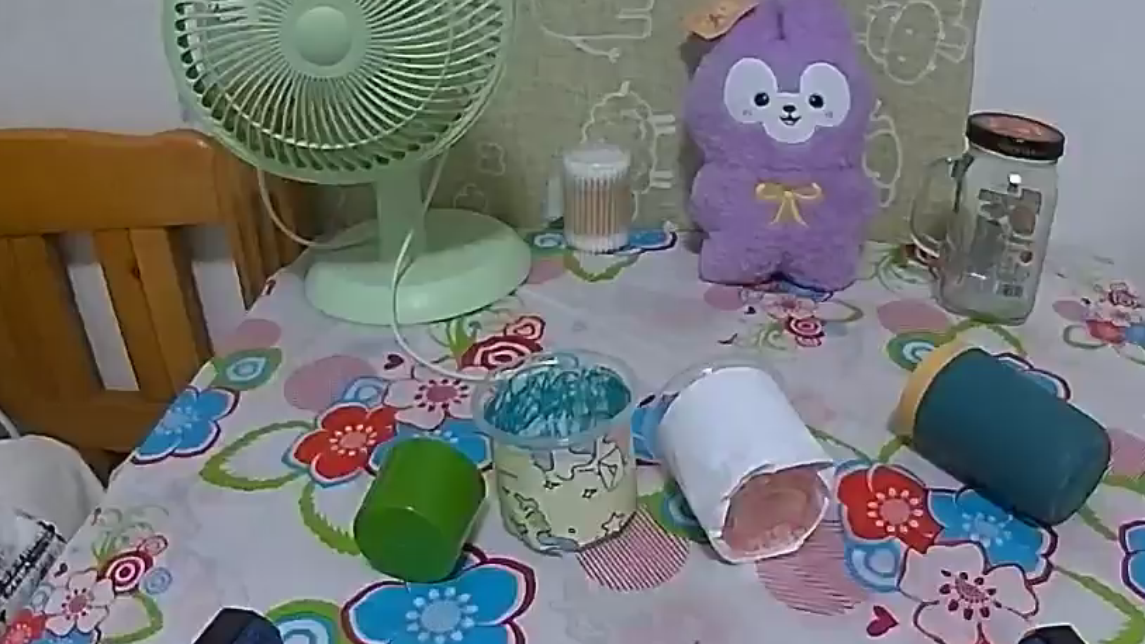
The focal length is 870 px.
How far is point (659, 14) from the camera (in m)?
0.642
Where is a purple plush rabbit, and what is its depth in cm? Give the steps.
Location: (782, 90)
Endpoints: (696, 144), (866, 139)
Apparent span = √((866 - 696)² + (144 - 139)²) = 170 px
Actual span ≈ 12.6 cm
Distance = focal length · actual span / apparent span = 870 · 12.6 / 170 = 64.5 cm
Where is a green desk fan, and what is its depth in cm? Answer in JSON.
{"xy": [336, 9], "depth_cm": 43.6}
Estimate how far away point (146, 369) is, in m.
0.795
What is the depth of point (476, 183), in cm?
72.0
